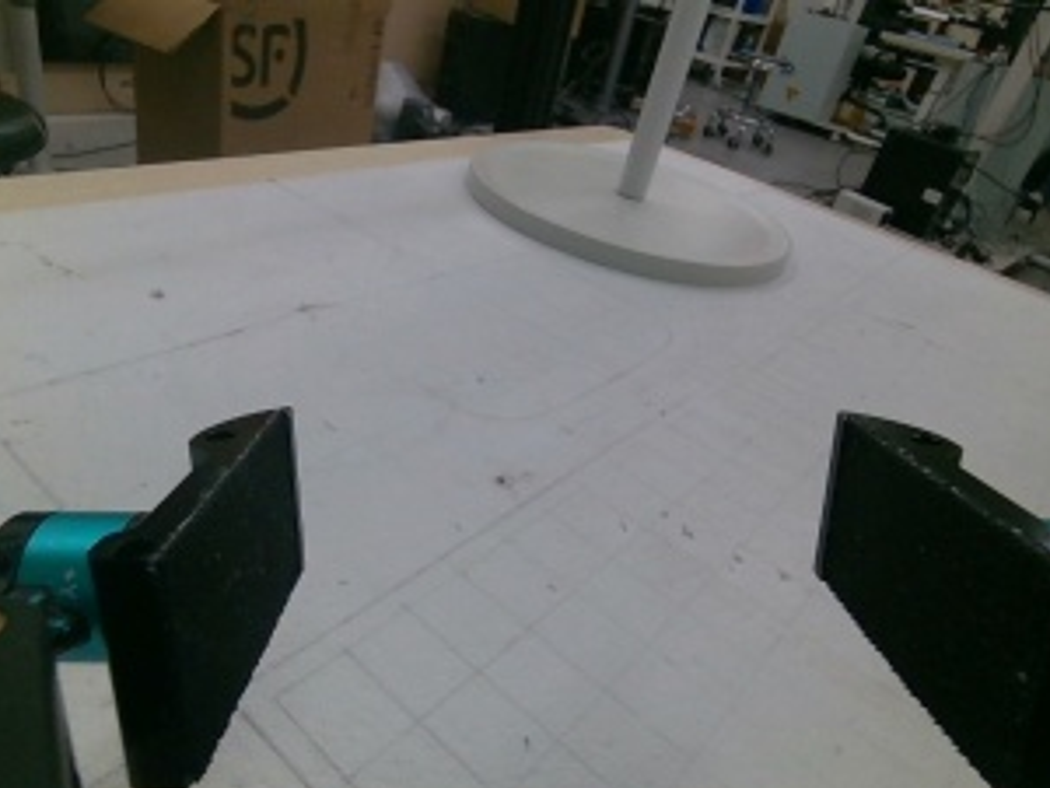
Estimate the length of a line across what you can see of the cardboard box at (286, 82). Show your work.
True size ≈ 58.3 cm
Opposite edges: (138, 82), (376, 82)
Size in pixels = 376 - 138 = 238 px
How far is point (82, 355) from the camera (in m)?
0.245
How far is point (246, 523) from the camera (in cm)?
8.5
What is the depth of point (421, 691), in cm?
16.7
